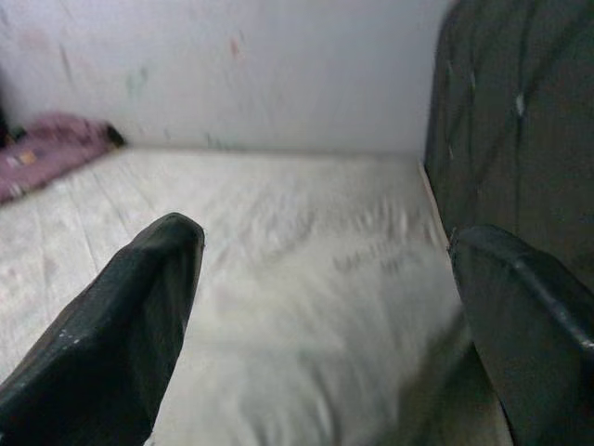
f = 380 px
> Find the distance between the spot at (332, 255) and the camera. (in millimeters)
564 millimetres
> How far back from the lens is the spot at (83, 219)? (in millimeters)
1046 millimetres
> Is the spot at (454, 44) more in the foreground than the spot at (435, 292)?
No
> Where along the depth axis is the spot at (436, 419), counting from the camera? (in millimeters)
497 millimetres
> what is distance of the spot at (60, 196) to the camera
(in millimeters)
1203 millimetres
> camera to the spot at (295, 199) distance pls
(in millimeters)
1130 millimetres
